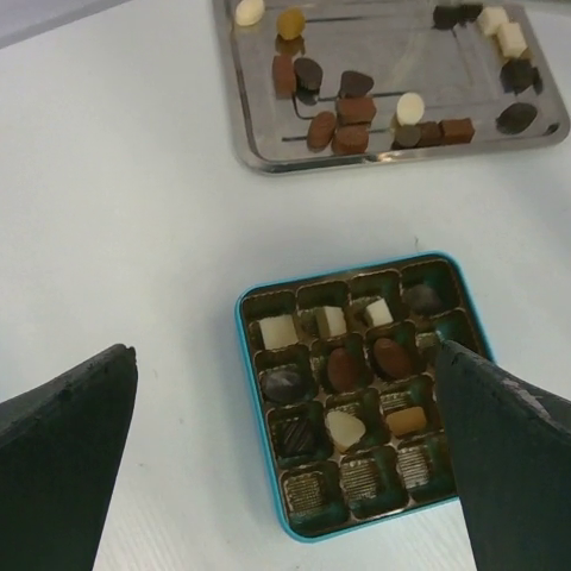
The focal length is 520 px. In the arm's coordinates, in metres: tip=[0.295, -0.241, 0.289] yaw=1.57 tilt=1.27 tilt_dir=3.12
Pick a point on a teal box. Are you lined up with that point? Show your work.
Teal box: pixel (322, 369)
Going straight down, the gripper lands at: (266, 436)
Gap right in the picture ≈ 0.045 m
Gap up in the picture ≈ 0.056 m
Picture right, in the arm's axes = (cos(yaw), sin(yaw)) = (cos(1.57), sin(1.57)) = (0.001, 1.000)
Picture up, in the arm's axes = (-sin(yaw), cos(yaw)) = (-1.000, 0.001)
Move = gap right · picture right + gap up · picture up = 0.045 · (0.001, 1.000) + 0.056 · (-1.000, 0.001) = (-0.056, 0.045) m
Target = tip + move = (0.295, -0.241) + (-0.056, 0.045) = (0.239, -0.196) m
Length of the move = √((-0.056)² + 0.045²) = 0.072 m
Lined up (within 0.02 m)? 0.072 ≥ 0.02, so no
